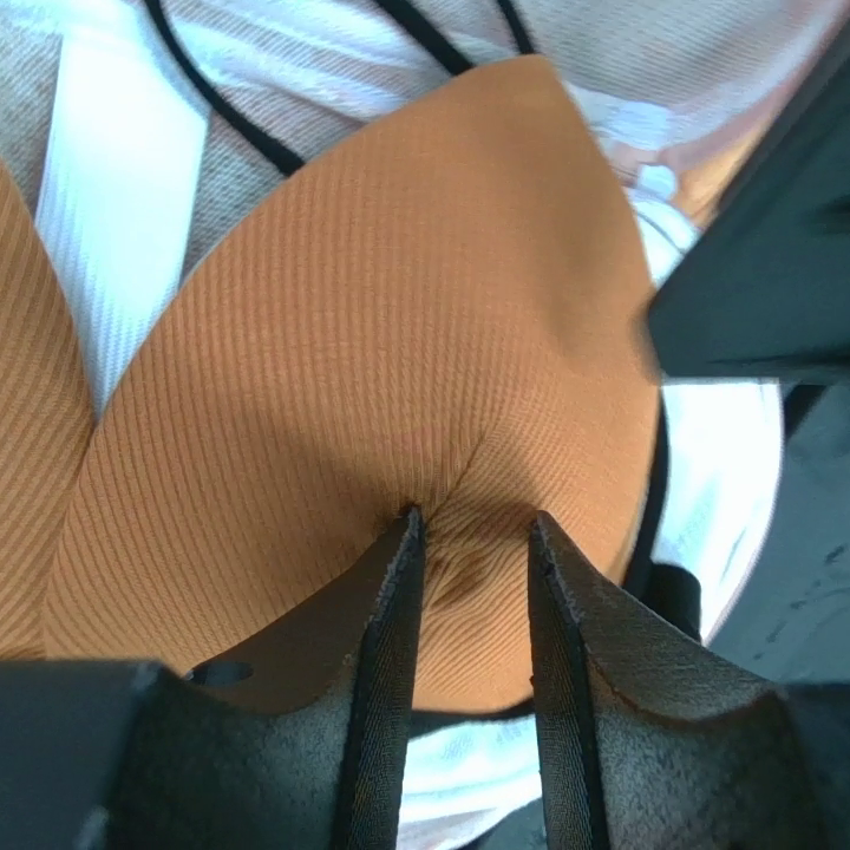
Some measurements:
1. Picture a shutter sliding down over the image from the top. Which gets covered first: the bra at 391,361 or the black strap at 275,157?
the black strap
2. Does dragging the black strap at 275,157 leftward take it away from the middle of the image?
yes
3. Sweeping your gaze down the frame from its upper edge, which would you notice first, the bra at 391,361 or the black strap at 275,157?
the black strap
4. Suppose the black strap at 275,157 moved straight down the image without any sideways drift. Would it end up in the left half of the frame?
yes
